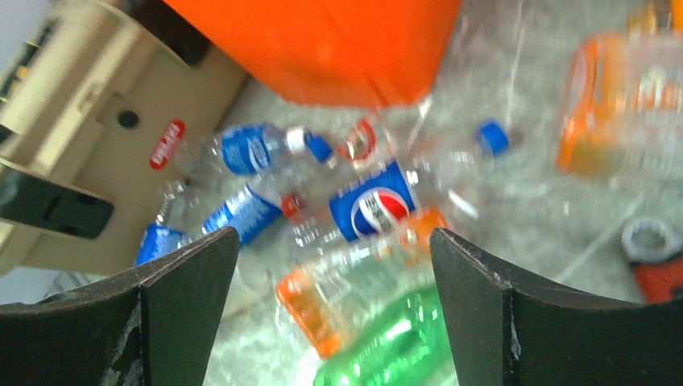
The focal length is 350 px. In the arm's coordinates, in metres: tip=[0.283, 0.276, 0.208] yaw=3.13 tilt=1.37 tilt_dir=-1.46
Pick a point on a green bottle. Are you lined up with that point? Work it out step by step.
Green bottle: at (399, 351)
Spot straight below the gripper: (453, 302)
Gap right in the image ≈ -0.032 m
Gap up in the image ≈ -0.041 m
Image right, in the arm's axes = (cos(yaw), sin(yaw)) = (cos(3.13), sin(3.13)) = (-1.000, 0.012)
Image up, in the arm's axes = (-sin(yaw), cos(yaw)) = (-0.012, -1.000)
Move = gap right × image right + gap up × image up = -0.032 × (-1.000, 0.012) + (-0.041) × (-0.012, -1.000) = (0.032, 0.041) m
Goal = tip + move = (0.283, 0.276) + (0.032, 0.041) = (0.315, 0.317) m
Length of the move = √(0.032² + 0.041²) = 0.052 m
Lined up (within 0.02 m)? 0.052 ≥ 0.02, so no
